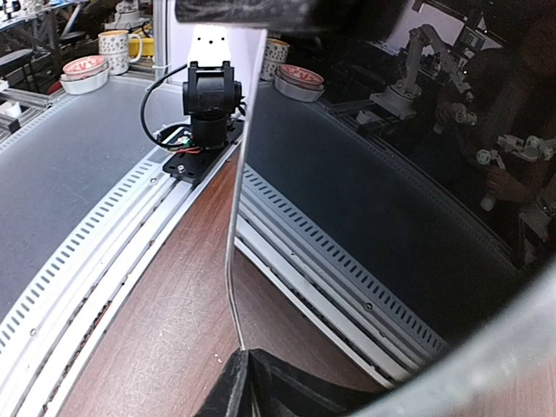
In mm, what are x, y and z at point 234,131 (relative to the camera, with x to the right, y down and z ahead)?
(-88, -139, 532)

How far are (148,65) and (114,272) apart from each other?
0.67 metres

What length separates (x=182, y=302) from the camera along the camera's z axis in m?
0.30

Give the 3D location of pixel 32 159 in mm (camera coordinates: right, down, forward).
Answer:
(-468, -89, 410)

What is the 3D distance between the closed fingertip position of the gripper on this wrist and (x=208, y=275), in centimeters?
25.7

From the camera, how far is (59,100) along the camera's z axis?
570 millimetres

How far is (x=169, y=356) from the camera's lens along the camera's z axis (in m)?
0.26

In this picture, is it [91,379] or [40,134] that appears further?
[40,134]

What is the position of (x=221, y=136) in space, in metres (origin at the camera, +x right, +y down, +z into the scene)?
(-0.102, -0.117, 0.479)

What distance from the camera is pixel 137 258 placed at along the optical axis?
33.0 cm

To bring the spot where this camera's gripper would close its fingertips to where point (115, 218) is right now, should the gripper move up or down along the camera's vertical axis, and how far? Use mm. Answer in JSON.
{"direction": "up", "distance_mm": 38}

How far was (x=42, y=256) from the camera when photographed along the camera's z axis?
294 millimetres

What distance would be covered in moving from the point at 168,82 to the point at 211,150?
1.106 feet

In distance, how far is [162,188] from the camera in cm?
41.8

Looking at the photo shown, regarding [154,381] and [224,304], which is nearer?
[154,381]

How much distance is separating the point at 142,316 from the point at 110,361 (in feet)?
0.21

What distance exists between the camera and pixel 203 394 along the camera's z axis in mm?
236

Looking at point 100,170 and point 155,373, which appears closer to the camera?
point 155,373

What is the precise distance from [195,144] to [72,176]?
219 mm

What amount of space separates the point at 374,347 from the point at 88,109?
712 millimetres

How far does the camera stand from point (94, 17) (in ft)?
8.05

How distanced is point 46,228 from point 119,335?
0.669 ft

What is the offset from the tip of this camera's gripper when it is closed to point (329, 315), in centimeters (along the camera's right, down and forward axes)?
(5.1, 6.6, 21.7)

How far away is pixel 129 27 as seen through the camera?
992mm

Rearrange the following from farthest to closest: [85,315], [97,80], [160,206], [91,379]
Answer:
[97,80], [160,206], [85,315], [91,379]

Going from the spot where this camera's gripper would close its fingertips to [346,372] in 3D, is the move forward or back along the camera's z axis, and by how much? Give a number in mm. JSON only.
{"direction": "forward", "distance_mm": 174}

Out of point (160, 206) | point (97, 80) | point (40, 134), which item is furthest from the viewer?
point (97, 80)
